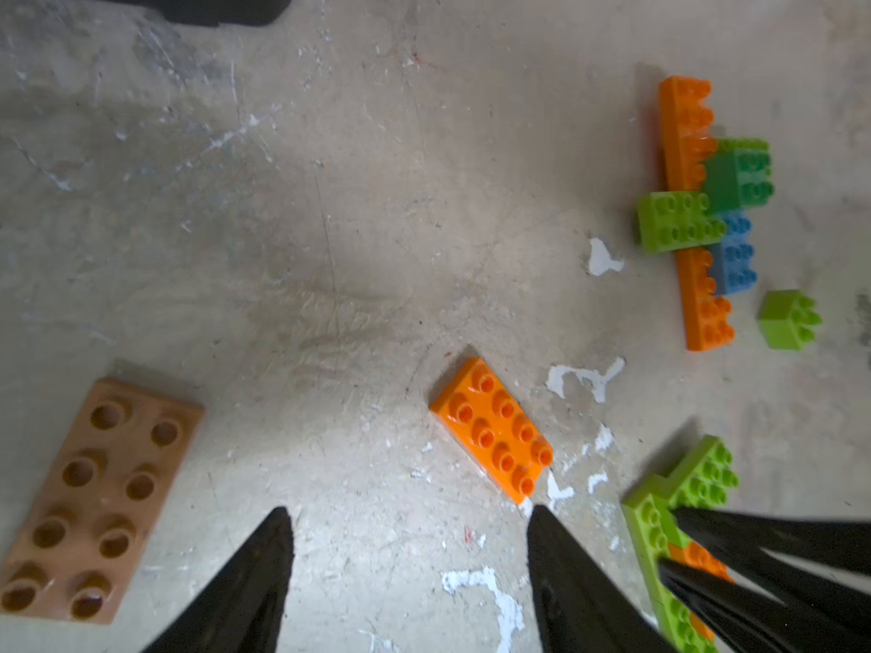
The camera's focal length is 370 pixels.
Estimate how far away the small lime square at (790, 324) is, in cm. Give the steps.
Real size: about 4.3 cm
Edges: (790, 290), (790, 350)
Size in pixels = 350 - 290 = 60 px
Depth = focal length * real size / size in pixels = 370 * 4.3 / 60 = 26.5 cm
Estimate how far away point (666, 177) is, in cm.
24.3
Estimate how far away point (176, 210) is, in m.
0.128
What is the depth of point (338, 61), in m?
0.153
